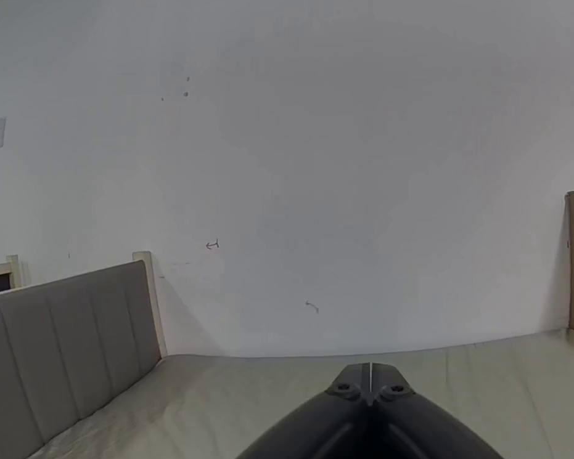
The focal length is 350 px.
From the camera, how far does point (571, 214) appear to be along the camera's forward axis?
929mm

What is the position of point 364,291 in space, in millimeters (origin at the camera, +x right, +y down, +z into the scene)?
(250, 205, 1121)

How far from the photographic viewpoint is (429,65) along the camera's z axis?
40.42 inches

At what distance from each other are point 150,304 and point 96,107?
82.9 centimetres

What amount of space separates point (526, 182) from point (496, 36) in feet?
1.802

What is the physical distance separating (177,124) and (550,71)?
1385mm

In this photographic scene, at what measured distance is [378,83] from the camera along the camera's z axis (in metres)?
1.071

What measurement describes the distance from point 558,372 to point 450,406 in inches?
13.23

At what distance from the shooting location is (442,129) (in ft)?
3.388

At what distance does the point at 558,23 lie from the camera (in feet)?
2.908

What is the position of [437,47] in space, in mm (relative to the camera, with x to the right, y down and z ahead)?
(489, -634, 1014)

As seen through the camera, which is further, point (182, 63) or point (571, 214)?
point (182, 63)

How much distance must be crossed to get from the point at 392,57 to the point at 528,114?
20.54 inches

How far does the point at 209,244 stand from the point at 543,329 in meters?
1.243

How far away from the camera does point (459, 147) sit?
1.024 m

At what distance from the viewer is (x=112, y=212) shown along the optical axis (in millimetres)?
1316

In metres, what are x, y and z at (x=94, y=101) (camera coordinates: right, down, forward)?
(-0.848, -0.518, 1.320)

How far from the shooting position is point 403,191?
1076 millimetres

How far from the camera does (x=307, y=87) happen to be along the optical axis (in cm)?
112.5

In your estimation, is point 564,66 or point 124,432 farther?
point 564,66
